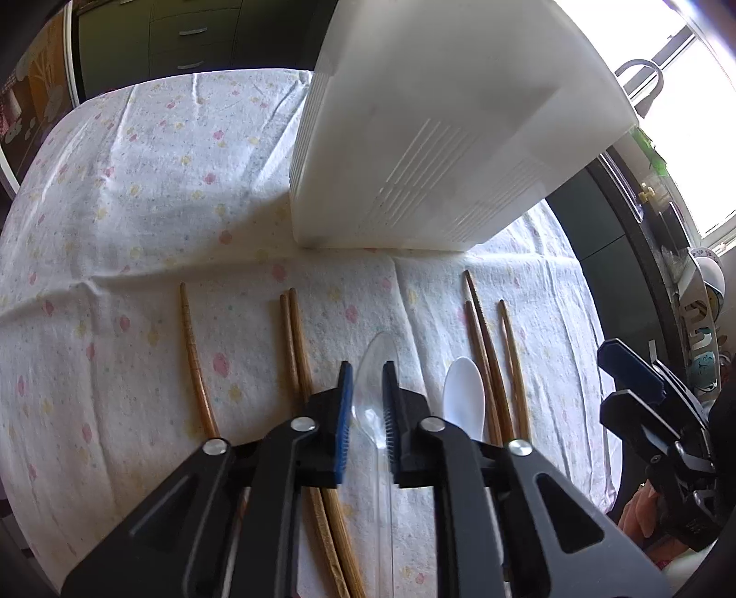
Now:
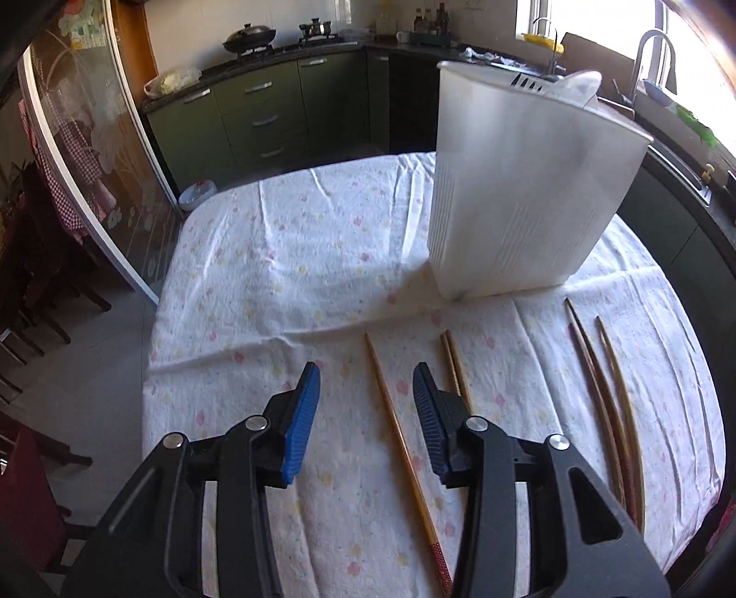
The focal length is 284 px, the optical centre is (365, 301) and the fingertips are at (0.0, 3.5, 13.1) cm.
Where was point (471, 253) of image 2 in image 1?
[338, 185]
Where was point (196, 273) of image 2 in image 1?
[36, 195]
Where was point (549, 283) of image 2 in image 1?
[447, 248]
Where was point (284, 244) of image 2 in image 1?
[126, 158]
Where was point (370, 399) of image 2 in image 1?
[179, 378]
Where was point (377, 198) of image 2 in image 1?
[254, 111]
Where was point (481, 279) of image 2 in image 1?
[350, 224]
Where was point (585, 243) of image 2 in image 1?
[507, 210]
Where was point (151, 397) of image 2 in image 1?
out of view
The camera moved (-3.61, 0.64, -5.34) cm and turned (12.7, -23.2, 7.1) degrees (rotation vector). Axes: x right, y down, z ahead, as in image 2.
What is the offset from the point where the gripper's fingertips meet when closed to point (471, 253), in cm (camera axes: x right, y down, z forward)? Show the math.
Same point in image 1: (338, 185)
Lens distortion: too large to triangulate
Depth ≈ 16.6 cm
Right of the camera ≈ 6.5 cm
Down from the camera ≈ -3.0 cm
From the fingertips = (right, down, depth) - fingertips = (6.5, -3.0, 16.6) - (0.0, 3.5, 13.1) = (6.5, -6.5, 3.5) cm
Between the fingers? no
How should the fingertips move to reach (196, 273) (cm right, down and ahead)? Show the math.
Same point in image 1: (36, 195)
Lens distortion: too large to triangulate
Depth ≈ 24.3 cm
Right of the camera ≈ -16.7 cm
Down from the camera ≈ -2.8 cm
From the fingertips = (right, down, depth) - fingertips = (-16.7, -2.8, 24.3) - (0.0, 3.5, 13.1) = (-16.7, -6.3, 11.2) cm
Between the fingers? no
